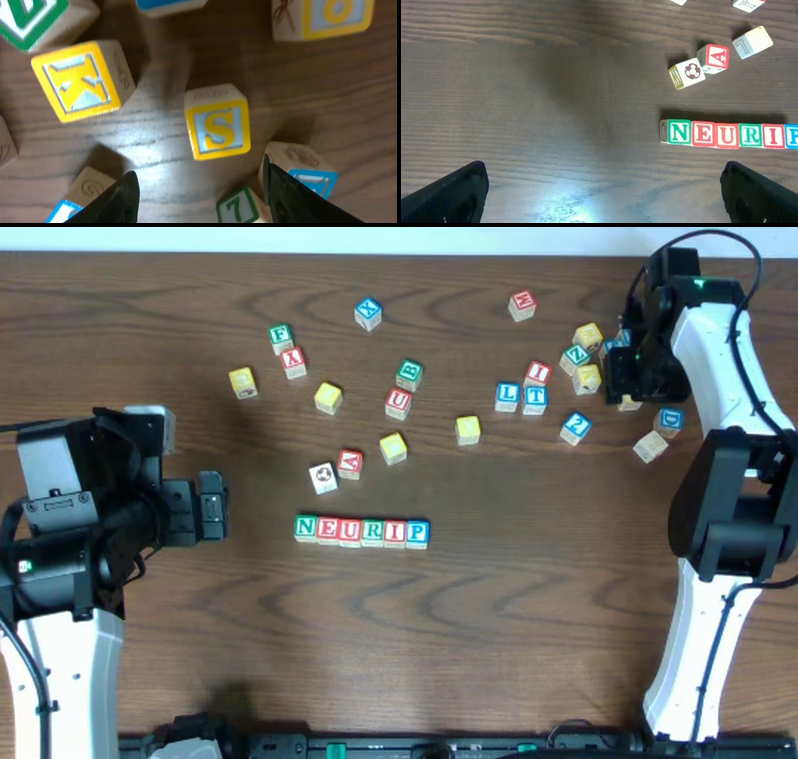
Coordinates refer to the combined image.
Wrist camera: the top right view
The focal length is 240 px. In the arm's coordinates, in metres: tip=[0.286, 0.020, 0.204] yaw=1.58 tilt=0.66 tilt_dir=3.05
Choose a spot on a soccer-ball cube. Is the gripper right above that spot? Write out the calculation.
Soccer-ball cube: at (688, 73)
Where the gripper would land: (587, 150)
Offset right in the picture ~ 0.124 m
Offset up in the picture ~ 0.096 m
Picture right, in the arm's axes = (cos(yaw), sin(yaw)) = (cos(1.58), sin(1.58)) = (-0.009, 1.000)
Picture up, in the arm's axes = (-sin(yaw), cos(yaw)) = (-1.000, -0.009)
Move = offset right * picture right + offset up * picture up = 0.124 * (-0.009, 1.000) + 0.096 * (-1.000, -0.009) = (-0.097, 0.123) m
Target = tip + move = (0.286, 0.020) + (-0.097, 0.123) = (0.189, 0.143) m
Distance to move = sqrt((-0.097)**2 + 0.123**2) = 0.157 m
Lined up (within 0.02 m)? 0.157 >= 0.02, so no
